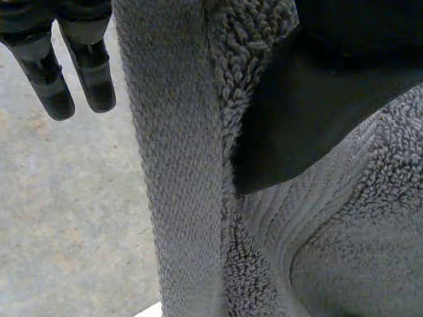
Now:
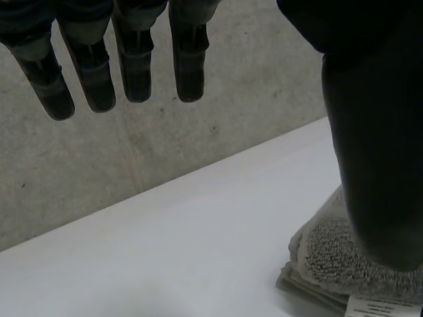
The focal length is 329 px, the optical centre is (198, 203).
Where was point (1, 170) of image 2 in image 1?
[109, 250]
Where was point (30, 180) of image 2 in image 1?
[134, 257]
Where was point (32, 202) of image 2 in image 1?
[136, 277]
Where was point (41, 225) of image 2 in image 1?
[145, 299]
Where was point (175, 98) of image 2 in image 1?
hidden
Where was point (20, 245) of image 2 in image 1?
out of view
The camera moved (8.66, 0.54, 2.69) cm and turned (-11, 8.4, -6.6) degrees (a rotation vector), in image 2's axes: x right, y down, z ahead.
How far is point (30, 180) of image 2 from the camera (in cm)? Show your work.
Match in image 1: (134, 257)
Lens distortion: small
With the camera's turn undone = (134, 257) rotated by (11, -8.4, 6.6) degrees = (81, 184)
Disparity in x = 81 - 30 = 51 px
Pixels from centre = 81 - 198 = -117 px
Depth = (focal length * move right - pixels from centre * move ahead) / disparity = (329 * 8.66 - (-117) * 2.69) / 51 = (2849.14 - (-314.73)) / 51 = 3163.87 / 51 = 62.0 cm
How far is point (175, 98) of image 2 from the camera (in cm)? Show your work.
Match in image 1: hidden, so can't triangulate
Depth ~ 71.2 cm
